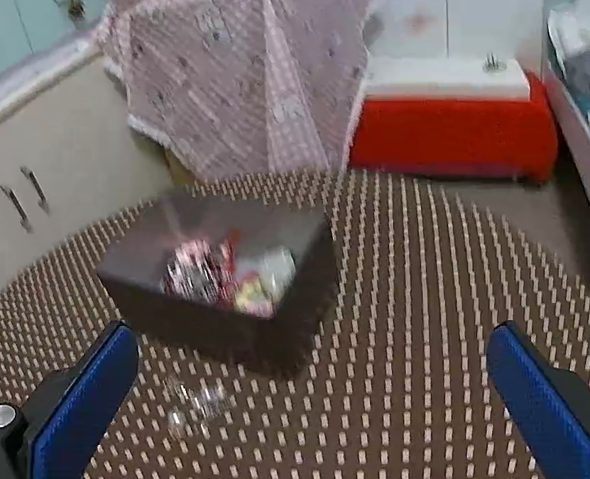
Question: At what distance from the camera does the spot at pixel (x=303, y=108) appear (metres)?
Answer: 0.980 m.

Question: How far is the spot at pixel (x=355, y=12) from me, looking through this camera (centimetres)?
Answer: 127.7 cm.

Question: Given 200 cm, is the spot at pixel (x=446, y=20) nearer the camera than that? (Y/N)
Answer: Y.

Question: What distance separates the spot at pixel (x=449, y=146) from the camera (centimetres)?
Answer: 138.8 cm.

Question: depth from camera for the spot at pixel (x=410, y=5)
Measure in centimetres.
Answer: 141.7 cm.

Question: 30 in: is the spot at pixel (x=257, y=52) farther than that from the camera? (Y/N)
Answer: Y.

